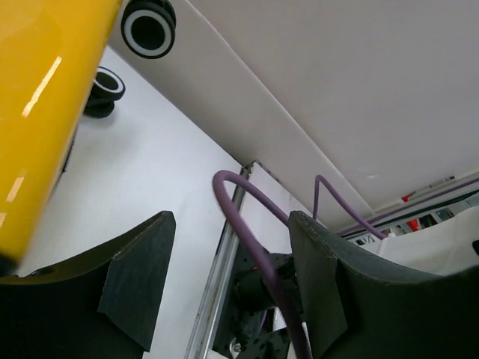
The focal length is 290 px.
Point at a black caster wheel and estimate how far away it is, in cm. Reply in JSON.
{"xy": [108, 87], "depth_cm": 40.7}
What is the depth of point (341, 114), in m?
0.560
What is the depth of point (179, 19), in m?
0.496
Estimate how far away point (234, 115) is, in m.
0.606
